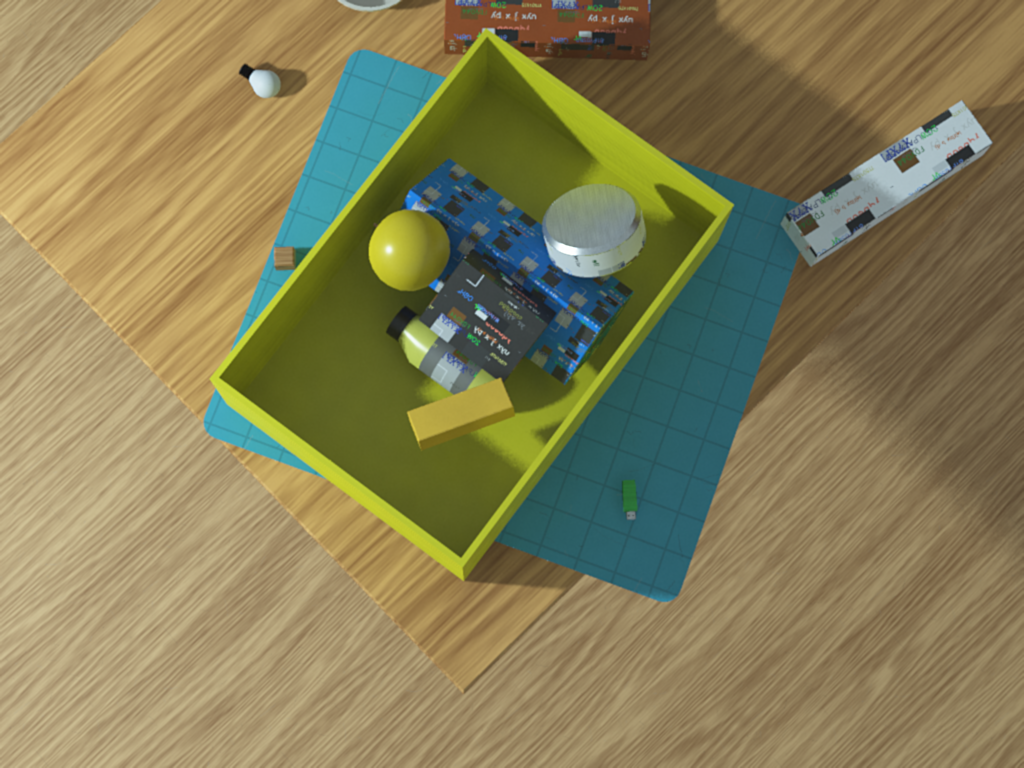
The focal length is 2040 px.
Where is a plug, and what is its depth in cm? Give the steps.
Pixel: (629, 499)
Edge pixels: (628, 480), (631, 519)
Size in pixels = sqrt((631 - 628)^2 + (519 - 480)^2) = 39 px
Real size ≈ 3.5 cm
Distance = focal length * real size / size in pixels = 2040 * 3.5 / 39 = 183.1 cm
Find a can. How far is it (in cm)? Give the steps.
Pixel: (594, 230)
Edge pixels: (546, 243), (642, 217)
Size in pixels = sqrt((642 - 546)^2 + (243 - 217)^2) = 99 px
Real size ≈ 8.4 cm
Distance = focal length * real size / size in pixels = 2040 * 8.4 / 99 = 173.1 cm
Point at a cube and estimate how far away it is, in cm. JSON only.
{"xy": [284, 258], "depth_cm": 180.7}
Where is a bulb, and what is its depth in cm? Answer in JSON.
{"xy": [261, 81], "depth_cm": 183.1}
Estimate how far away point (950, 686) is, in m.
2.536
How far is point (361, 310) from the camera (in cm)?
181.4
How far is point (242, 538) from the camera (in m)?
2.558
